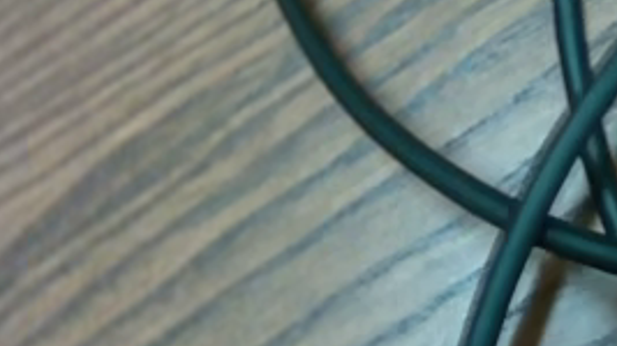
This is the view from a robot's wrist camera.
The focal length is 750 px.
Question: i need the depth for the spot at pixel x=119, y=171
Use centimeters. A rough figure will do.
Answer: about 15 centimeters

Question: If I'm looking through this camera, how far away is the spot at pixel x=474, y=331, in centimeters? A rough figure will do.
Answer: about 10 centimeters

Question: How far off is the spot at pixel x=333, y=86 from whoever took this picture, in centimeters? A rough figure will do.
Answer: about 13 centimeters

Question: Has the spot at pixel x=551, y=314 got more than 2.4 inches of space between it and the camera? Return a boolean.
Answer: true

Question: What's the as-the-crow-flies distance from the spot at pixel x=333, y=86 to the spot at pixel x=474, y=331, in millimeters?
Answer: about 52 millimeters

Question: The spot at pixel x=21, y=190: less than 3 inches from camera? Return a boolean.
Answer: false

